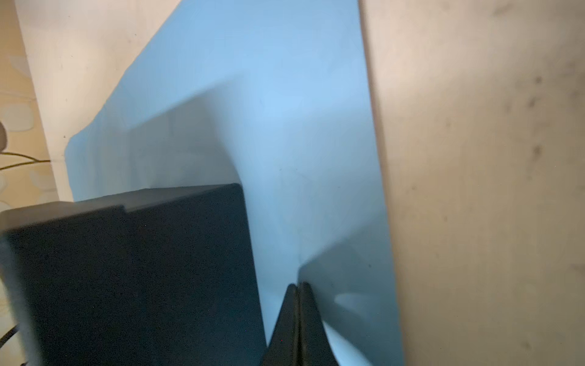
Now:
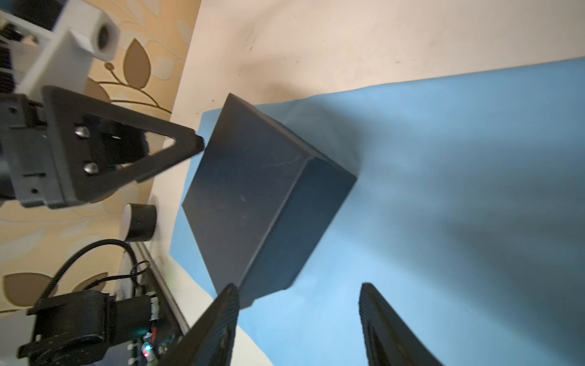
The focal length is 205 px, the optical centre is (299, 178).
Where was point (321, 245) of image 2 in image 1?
hidden
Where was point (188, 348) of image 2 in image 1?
on the gripper
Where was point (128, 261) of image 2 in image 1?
hidden
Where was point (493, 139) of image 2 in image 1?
[189, 100]
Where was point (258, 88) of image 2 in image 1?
[79, 109]
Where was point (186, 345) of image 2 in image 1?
on the gripper
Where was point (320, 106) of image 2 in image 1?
[112, 112]
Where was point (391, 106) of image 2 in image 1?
[141, 92]
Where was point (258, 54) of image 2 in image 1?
[67, 71]
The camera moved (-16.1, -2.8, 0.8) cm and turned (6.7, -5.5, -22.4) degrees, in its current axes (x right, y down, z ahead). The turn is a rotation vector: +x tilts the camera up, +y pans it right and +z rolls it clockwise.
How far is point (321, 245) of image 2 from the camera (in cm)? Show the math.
Same point in image 1: hidden, so can't triangulate
Depth by eye ~ 19.5 cm
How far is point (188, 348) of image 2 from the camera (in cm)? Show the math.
Same point in image 1: it moves with the camera, so can't triangulate
Depth by eye ~ 6.4 cm
